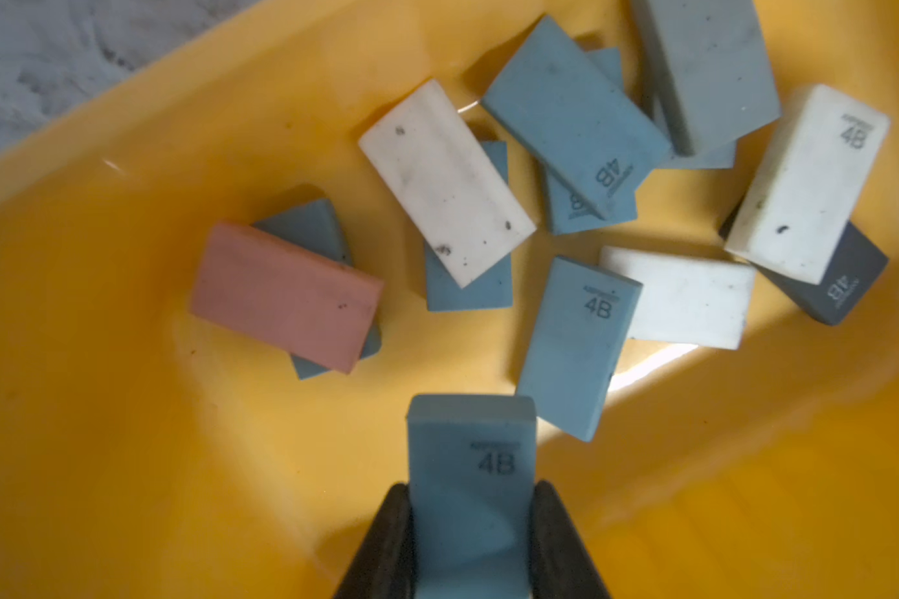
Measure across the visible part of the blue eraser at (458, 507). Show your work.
Actual size ~ 2.3 cm
Opposite edges: (411, 506), (530, 509)
Size in the image = sqrt((530 - 411)**2 + (509 - 506)**2) = 119 px
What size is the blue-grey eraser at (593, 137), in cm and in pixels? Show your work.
Actual size ~ 4.5 cm
Opposite edges: (512, 57), (640, 184)
Size in the image = sqrt((640 - 512)**2 + (184 - 57)**2) = 180 px
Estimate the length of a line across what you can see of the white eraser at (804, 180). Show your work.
Actual size ~ 2.7 cm
Opposite edges: (762, 161), (855, 203)
Size in the image = sqrt((855 - 762)**2 + (203 - 161)**2) = 102 px
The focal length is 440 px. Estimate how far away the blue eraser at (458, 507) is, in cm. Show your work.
Depth = focal length * actual size / size in the image = 440 * 2.3 / 119 = 8.5 cm
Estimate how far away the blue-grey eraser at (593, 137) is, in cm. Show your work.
Depth = focal length * actual size / size in the image = 440 * 4.5 / 180 = 11.0 cm
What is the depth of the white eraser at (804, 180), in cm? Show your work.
Depth = focal length * actual size / size in the image = 440 * 2.7 / 102 = 11.6 cm
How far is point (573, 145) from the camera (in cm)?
11.2
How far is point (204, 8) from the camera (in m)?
0.120
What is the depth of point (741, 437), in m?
0.148
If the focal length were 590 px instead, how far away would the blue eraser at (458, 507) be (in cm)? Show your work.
Depth = focal length * actual size / size in the image = 590 * 2.3 / 119 = 11.4 cm
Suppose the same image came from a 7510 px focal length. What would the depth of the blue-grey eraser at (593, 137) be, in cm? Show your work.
Depth = focal length * actual size / size in the image = 7510 * 4.5 / 180 = 187.8 cm
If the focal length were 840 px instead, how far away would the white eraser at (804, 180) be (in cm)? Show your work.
Depth = focal length * actual size / size in the image = 840 * 2.7 / 102 = 22.2 cm
